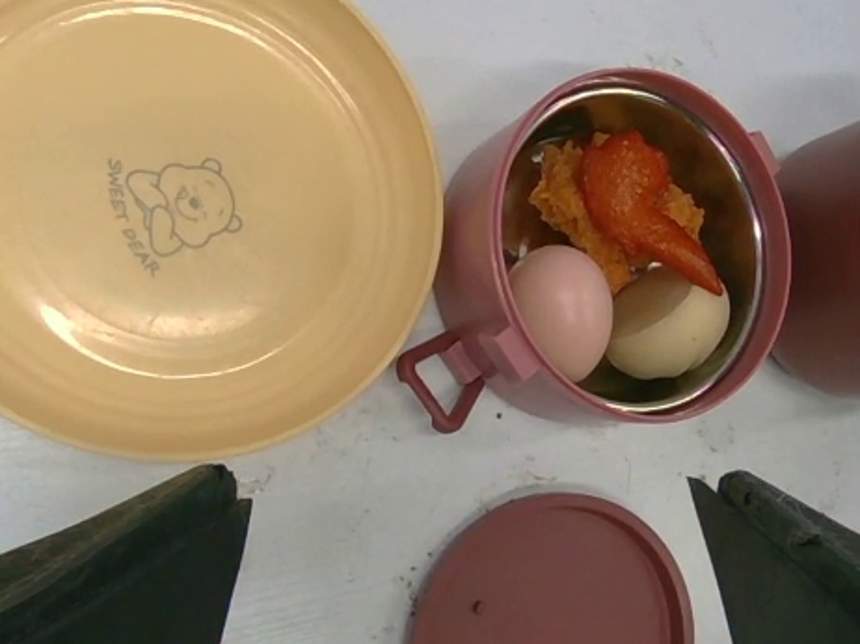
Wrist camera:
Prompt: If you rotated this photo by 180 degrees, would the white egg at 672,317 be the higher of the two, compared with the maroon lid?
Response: No

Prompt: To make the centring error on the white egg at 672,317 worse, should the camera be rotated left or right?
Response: Left

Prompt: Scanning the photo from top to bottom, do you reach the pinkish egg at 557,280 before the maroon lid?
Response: Yes

